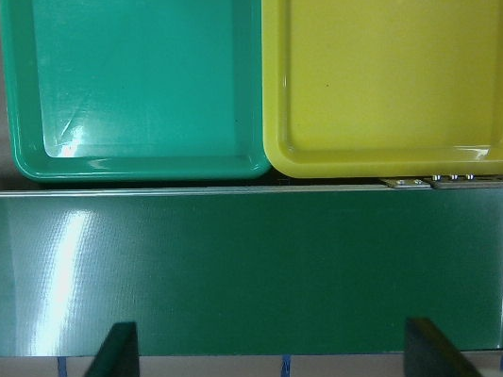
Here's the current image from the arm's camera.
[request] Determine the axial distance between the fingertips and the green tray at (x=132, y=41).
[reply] I'd say 28.2 centimeters.
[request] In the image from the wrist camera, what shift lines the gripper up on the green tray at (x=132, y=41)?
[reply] Translate 11.2 centimeters left and 15.3 centimeters up.
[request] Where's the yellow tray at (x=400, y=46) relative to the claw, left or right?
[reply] Confirmed: right.
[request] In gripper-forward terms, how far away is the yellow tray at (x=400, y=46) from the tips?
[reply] Roughly 28.0 centimeters ahead of the tips.
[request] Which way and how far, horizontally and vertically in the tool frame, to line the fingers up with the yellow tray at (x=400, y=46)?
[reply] Go 14.5 centimeters right and 14.8 centimeters up.
